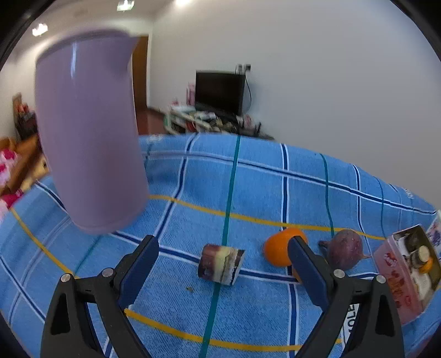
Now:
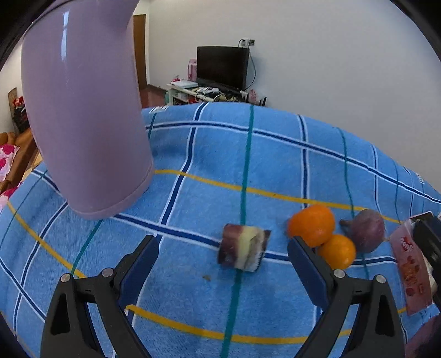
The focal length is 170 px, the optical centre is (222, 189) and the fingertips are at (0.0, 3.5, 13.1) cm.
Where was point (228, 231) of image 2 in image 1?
[207, 249]
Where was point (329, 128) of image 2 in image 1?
[311, 155]
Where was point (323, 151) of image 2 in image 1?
[304, 177]
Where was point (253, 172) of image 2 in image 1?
[236, 199]
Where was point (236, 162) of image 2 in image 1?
[222, 190]
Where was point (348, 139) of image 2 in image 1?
[330, 164]
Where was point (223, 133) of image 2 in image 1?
[211, 164]
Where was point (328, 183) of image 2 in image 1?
[308, 207]
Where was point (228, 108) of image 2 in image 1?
[216, 140]
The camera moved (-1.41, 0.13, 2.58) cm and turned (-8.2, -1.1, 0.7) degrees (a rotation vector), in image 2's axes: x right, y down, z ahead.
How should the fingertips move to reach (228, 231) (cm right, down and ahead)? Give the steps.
Match in image 1: (207, 249)
Lens distortion: small
With the camera's turn undone = (207, 249) rotated by (8.2, 1.1, -0.7) degrees = (211, 223)
Disparity in x = 211 - 228 = -17 px
Pixels from centre = 211 - 222 = -11 px
Depth = (focal length * move right - pixels from centre * move ahead) / disparity = (170 * (-1.41) - (-11) * 2.58) / (-17) = (-239.7 - (-28.38)) / (-17) = -211.32 / (-17) = 12.4 cm
Right of the camera = (x - centre x) * depth / focal length = (228 - 222) * 12.4 / 170 = 0.4 cm
Down from the camera = (y - centre y) * depth / focal length = (231 - 189) * 12.4 / 170 = 3.1 cm
Offset = (right, down, depth) - fingertips = (0.4, 3.1, 12.4) - (0.0, 3.5, 13.1) = (0.4, -0.4, -0.7) cm
If I closed now, would that point be between the fingertips? yes
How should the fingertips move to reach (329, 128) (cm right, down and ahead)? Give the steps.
Match in image 1: (311, 155)
Lens distortion: too large to triangulate
Estimated depth: about 22.1 cm
Right of the camera: about 17.3 cm
Down from the camera: about -9.9 cm
Offset = (right, down, depth) - fingertips = (17.3, -9.9, 22.1) - (0.0, 3.5, 13.1) = (17.3, -13.4, 9.0) cm
If I closed now, would that point be between the fingertips? no
